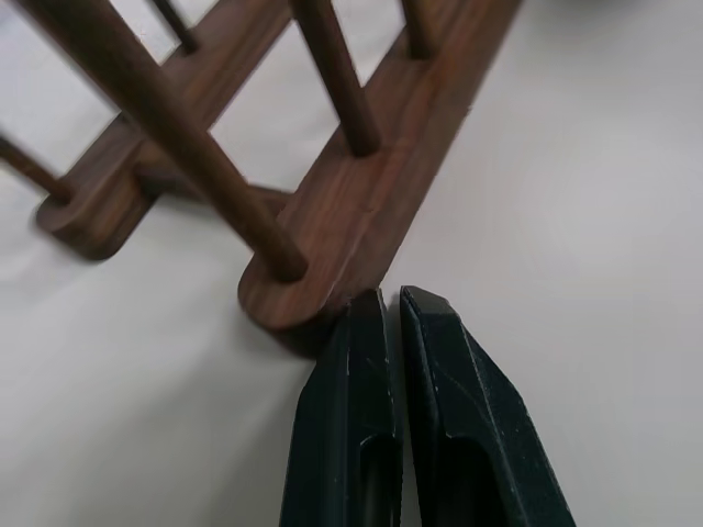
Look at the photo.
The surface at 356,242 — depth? 9.3cm
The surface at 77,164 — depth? 15.7cm
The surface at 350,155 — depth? 10.8cm
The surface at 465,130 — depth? 12.3cm
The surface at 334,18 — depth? 8.4cm
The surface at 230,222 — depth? 7.8cm
